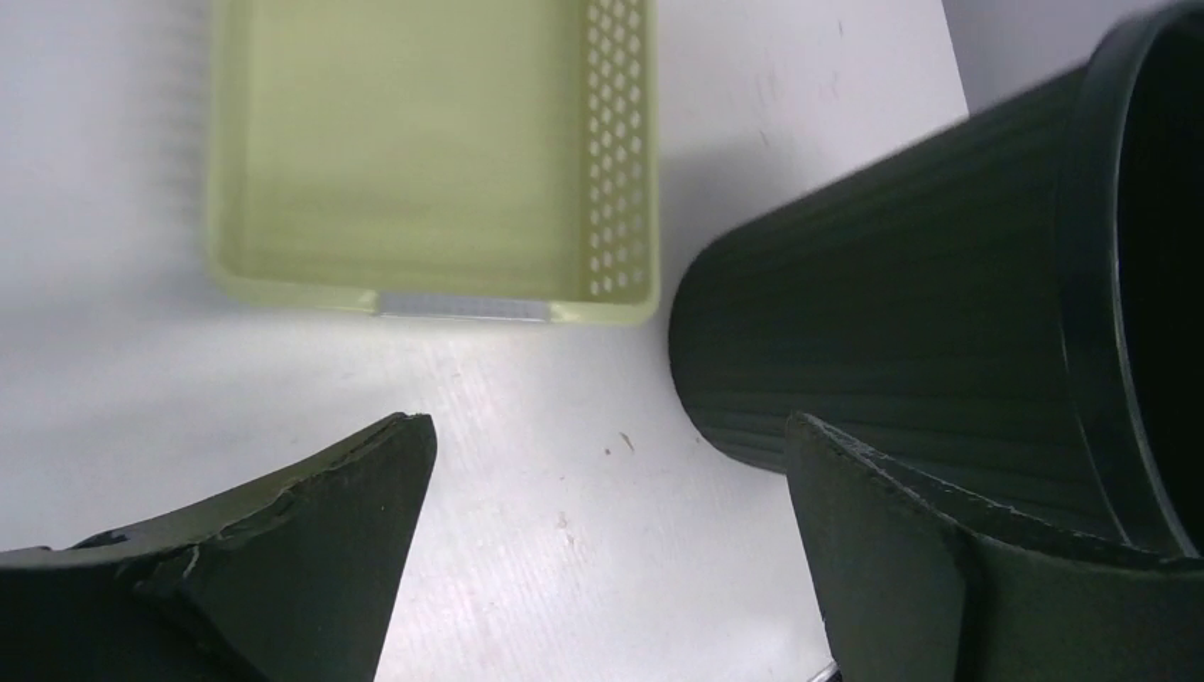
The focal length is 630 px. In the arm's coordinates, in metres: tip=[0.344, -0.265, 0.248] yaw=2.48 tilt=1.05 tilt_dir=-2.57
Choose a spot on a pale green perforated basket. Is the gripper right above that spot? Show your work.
Pale green perforated basket: pixel (428, 158)
Spot straight below the gripper: (399, 422)
Error right in the picture: about 0.010 m
Error up in the picture: about 0.153 m
Picture right, in the arm's axes = (cos(yaw), sin(yaw)) = (cos(2.48), sin(2.48)) = (-0.789, 0.614)
Picture up, in the arm's axes = (-sin(yaw), cos(yaw)) = (-0.614, -0.789)
Move = error right * picture right + error up * picture up = 0.010 * (-0.789, 0.614) + 0.153 * (-0.614, -0.789) = (-0.102, -0.115) m
Target = tip + move = (0.344, -0.265) + (-0.102, -0.115) = (0.242, -0.380) m
Distance to move = sqrt((-0.102)^2 + (-0.115)^2) = 0.154 m
Lined up (within 0.02 m)? 0.154 >= 0.02, so no
